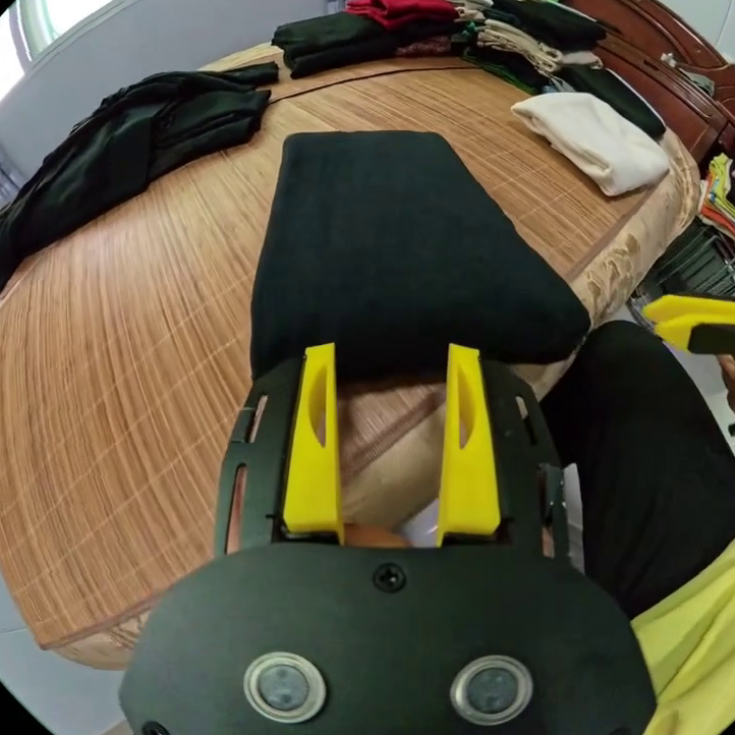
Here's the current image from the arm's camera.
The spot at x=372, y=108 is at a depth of 19.4 inches.
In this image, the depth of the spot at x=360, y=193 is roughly 11.8 inches.
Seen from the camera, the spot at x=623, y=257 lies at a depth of 14.0 inches.
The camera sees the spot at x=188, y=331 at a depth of 12.9 inches.
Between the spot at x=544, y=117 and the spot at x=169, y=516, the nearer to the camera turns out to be the spot at x=169, y=516.
